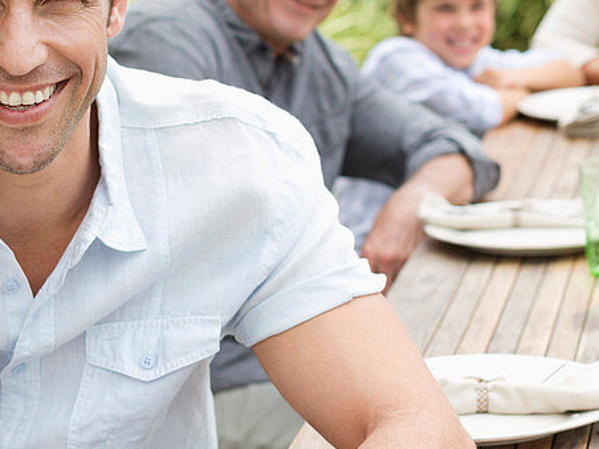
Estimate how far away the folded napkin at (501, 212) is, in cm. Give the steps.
Endpoints: (419, 212), (583, 215)
Real size ~ 35.6 cm
Apparent size = sqrt((583 - 419)**2 + (215 - 212)**2) = 164 px
Focal length ~ 1420 px
Depth = focal length * real size / apparent size = 1420 * 35.6 / 164 = 308.2 cm
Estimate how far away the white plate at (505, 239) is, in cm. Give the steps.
Endpoints: (426, 236), (586, 238)
Real size ~ 33.7 cm
Apparent size = sqrt((586 - 426)**2 + (238 - 236)**2) = 160 px
Depth = focal length * real size / apparent size = 1420 * 33.7 / 160 = 299.1 cm
